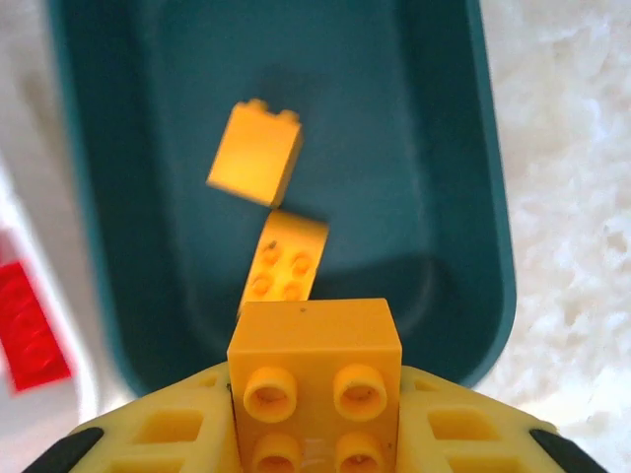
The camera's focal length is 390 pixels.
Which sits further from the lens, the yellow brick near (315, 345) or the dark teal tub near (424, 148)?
dark teal tub
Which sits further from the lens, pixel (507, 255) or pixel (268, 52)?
pixel (268, 52)
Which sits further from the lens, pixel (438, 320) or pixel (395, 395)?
pixel (438, 320)
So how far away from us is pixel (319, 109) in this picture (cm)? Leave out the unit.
21.1
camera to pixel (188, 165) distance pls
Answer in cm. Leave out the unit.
21.0
